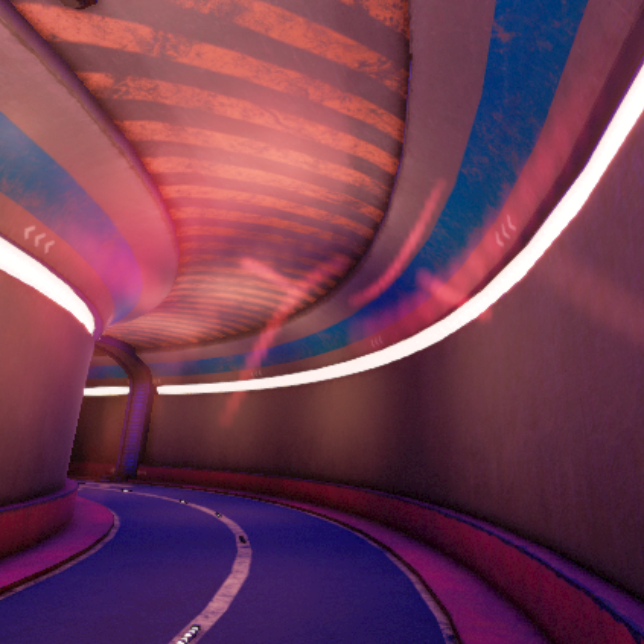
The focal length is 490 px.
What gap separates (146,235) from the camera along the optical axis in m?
18.6

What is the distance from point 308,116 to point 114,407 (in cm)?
4441

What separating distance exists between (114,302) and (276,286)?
28.4 feet

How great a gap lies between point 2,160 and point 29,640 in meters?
10.5

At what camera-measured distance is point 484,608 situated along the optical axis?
10980 millimetres

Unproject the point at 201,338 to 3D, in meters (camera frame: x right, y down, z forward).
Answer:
(-9.87, 1.18, 41.40)

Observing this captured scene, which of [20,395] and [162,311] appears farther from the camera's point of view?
[162,311]

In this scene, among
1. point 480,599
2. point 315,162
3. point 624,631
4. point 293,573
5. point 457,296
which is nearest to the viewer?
point 624,631

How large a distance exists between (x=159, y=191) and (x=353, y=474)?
18.8 metres

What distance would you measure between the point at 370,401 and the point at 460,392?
33.6ft

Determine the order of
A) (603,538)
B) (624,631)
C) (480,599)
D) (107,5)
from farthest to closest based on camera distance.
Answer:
1. (480,599)
2. (107,5)
3. (603,538)
4. (624,631)

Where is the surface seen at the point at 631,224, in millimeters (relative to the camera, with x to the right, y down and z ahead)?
(4485, -1428, 6716)

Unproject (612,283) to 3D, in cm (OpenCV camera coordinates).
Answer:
(465, -63, 749)

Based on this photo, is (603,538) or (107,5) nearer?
(603,538)

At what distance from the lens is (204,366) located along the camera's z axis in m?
44.3

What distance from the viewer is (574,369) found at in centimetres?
925

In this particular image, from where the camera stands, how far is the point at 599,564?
8.36 metres

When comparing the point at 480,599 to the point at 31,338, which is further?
the point at 31,338

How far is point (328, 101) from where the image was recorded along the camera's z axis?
12429mm

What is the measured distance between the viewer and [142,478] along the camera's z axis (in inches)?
1803

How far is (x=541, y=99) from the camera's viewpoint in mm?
8440

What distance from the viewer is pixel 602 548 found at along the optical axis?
8.24m

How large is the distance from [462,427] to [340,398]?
46.9 ft
